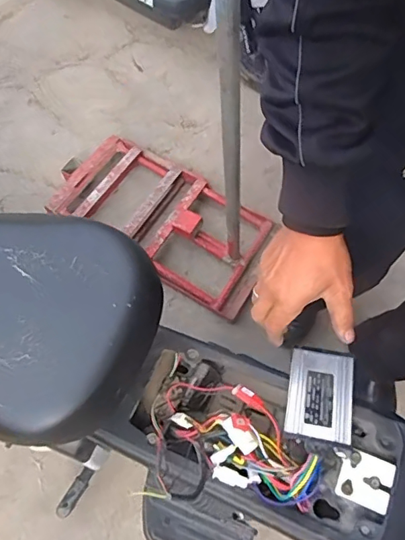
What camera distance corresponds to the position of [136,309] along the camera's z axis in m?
0.46

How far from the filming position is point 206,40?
158.9 centimetres

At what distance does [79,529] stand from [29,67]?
1.36 metres

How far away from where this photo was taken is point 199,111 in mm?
1464

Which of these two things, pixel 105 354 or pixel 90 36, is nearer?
pixel 105 354

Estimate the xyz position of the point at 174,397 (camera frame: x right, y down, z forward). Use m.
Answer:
(-0.035, 0.154, 0.599)

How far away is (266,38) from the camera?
0.40m

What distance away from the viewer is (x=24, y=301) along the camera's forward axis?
461 mm

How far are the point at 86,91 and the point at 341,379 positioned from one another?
1.30m

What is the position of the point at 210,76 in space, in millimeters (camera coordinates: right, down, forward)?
(26, -634, 1522)

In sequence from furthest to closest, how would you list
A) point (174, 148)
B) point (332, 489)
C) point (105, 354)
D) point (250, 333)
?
point (174, 148) > point (250, 333) > point (332, 489) > point (105, 354)

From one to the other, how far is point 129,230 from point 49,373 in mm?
837

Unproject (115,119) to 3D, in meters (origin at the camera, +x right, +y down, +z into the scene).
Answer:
(-0.272, -0.470, 1.455)

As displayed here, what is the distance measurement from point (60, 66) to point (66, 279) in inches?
52.51

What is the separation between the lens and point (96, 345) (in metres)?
0.44

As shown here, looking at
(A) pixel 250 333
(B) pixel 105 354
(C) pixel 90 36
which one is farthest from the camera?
(C) pixel 90 36

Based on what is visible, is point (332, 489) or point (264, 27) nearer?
point (264, 27)

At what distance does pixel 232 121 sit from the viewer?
2.512 feet

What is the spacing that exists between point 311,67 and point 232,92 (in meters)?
0.35

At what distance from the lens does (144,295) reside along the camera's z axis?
46.4 cm

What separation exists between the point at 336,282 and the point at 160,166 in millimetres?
979

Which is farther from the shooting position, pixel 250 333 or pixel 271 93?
pixel 250 333

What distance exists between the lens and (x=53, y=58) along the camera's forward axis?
1.57 meters
